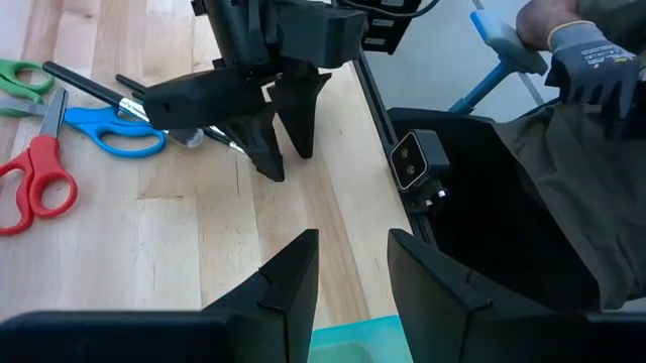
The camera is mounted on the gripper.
Between the brush handle at pixel x=88, y=86 and the image centre, which has the larger pixel x-coordinate, the centre or the object?

the centre

Which way should the camera pan to push the brush handle at pixel x=88, y=86 out of the frame as quickly as possible: left or right?

right

